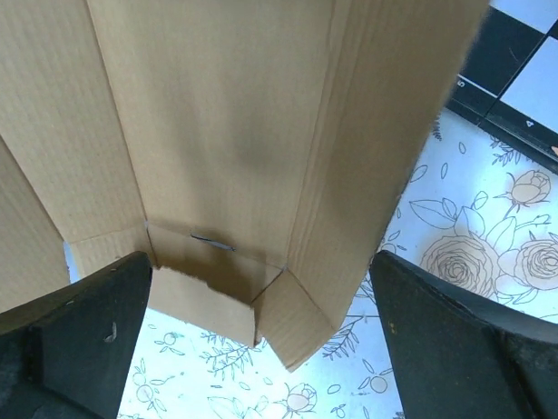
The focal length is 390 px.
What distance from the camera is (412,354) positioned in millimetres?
112

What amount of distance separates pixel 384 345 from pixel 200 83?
0.17 m

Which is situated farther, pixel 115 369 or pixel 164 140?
pixel 164 140

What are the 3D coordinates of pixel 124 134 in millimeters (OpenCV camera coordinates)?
(-72, -35, 179)

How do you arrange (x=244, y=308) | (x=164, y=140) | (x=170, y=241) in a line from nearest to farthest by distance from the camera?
(x=164, y=140) → (x=244, y=308) → (x=170, y=241)

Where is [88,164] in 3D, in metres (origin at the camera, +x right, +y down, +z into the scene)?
(-0.089, -0.021, 0.180)

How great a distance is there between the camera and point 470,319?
0.08m

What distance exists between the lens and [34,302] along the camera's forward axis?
0.312 feet

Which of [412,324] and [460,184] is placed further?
[460,184]

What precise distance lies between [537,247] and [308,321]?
0.411ft

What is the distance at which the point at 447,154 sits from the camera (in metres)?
0.22

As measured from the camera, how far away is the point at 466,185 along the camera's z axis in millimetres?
216

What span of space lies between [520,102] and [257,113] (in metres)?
0.13

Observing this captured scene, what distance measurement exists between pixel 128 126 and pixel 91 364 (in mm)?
112

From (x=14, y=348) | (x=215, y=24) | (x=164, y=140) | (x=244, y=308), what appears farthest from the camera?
(x=244, y=308)

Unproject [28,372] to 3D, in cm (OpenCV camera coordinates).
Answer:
(-4.7, 3.1, 7.1)

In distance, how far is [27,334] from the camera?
0.07 m

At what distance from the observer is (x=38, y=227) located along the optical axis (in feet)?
0.62

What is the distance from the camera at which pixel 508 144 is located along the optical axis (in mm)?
197

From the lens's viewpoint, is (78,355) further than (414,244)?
No

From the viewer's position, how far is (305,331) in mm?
212

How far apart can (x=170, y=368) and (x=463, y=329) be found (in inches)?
8.51

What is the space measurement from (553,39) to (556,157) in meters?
0.06
